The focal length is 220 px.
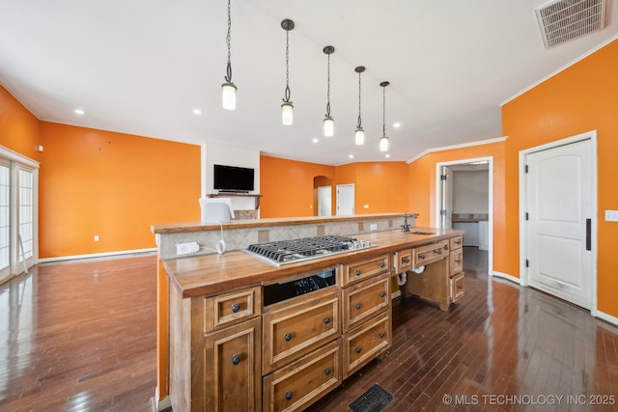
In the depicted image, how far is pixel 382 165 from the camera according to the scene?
26.3ft

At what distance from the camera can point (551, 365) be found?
170 centimetres

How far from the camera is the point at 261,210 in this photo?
23.7ft

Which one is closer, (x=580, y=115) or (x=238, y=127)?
(x=580, y=115)

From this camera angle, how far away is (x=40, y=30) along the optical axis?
204 cm

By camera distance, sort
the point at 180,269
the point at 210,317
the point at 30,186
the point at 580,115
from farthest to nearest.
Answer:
the point at 30,186 → the point at 580,115 → the point at 180,269 → the point at 210,317

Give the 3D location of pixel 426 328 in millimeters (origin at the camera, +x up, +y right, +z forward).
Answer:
(-1228, 1175, 2234)

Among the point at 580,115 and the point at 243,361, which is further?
the point at 580,115

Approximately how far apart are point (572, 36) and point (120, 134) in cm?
732

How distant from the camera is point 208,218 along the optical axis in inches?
63.1

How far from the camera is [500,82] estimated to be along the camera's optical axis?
2.89 metres

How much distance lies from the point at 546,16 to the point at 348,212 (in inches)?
273

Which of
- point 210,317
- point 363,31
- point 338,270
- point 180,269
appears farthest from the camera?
point 363,31

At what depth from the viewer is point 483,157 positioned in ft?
13.4

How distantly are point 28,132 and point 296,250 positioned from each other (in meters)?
5.66

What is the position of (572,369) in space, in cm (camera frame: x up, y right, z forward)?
(-121, 195, 166)

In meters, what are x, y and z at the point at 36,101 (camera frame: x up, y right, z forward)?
(1.66, -4.34, 3.55)

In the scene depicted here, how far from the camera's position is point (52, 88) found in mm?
3109

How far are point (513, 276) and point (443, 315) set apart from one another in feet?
6.41

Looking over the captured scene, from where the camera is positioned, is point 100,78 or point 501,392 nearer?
point 501,392

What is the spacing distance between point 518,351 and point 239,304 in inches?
92.4

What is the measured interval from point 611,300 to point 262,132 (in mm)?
5521

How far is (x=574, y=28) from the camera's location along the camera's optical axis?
202cm
